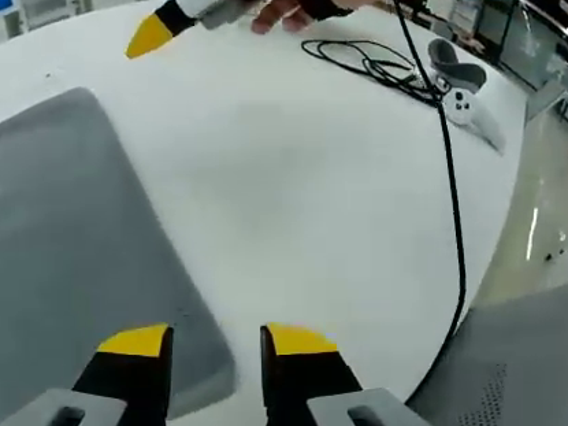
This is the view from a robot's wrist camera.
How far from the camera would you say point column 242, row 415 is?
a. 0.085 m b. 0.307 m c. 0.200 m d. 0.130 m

d.

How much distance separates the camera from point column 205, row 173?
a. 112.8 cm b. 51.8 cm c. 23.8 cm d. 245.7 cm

c.

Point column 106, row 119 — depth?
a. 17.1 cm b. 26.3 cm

b.

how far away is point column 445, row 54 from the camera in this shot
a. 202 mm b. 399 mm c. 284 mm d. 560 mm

d.

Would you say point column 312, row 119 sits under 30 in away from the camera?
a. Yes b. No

a.

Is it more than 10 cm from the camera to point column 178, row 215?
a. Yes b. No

a.

